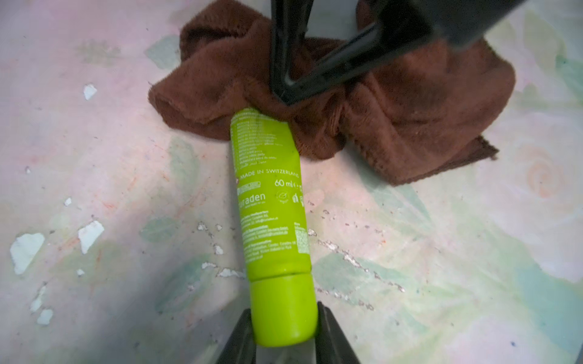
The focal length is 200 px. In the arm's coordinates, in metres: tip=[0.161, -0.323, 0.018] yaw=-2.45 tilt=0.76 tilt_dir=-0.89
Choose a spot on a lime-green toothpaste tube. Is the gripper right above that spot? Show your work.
Lime-green toothpaste tube: at (266, 157)
Spot straight below the gripper: (286, 307)
Gap right in the image ≈ -0.010 m
Gap up in the image ≈ 0.064 m
Image right, in the arm's axes = (cos(yaw), sin(yaw)) = (cos(-2.45), sin(-2.45)) = (-0.770, -0.638)
Image up, in the arm's axes = (-sin(yaw), cos(yaw)) = (0.638, -0.770)
Move = gap right * image right + gap up * image up = -0.010 * (-0.770, -0.638) + 0.064 * (0.638, -0.770) = (0.049, -0.043) m
Goal = tip + move = (0.161, -0.323) + (0.049, -0.043) = (0.210, -0.366) m
Length of the move = sqrt(0.049^2 + (-0.043)^2) = 0.065 m
Lined up (within 0.02 m)? 0.065 >= 0.02, so no
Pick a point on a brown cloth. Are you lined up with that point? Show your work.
Brown cloth: at (416, 110)
Spot straight below the gripper: (286, 307)
Gap right in the image ≈ 0.073 m
Gap up in the image ≈ 0.094 m
Image right, in the arm's axes = (cos(yaw), sin(yaw)) = (cos(-2.45), sin(-2.45)) = (-0.770, -0.638)
Image up, in the arm's axes = (-sin(yaw), cos(yaw)) = (0.638, -0.770)
Move = gap right * image right + gap up * image up = 0.073 * (-0.770, -0.638) + 0.094 * (0.638, -0.770) = (0.004, -0.119) m
Goal = tip + move = (0.161, -0.323) + (0.004, -0.119) = (0.165, -0.442) m
Length of the move = sqrt(0.004^2 + (-0.119)^2) = 0.119 m
Lined up (within 0.02 m)? 0.119 >= 0.02, so no
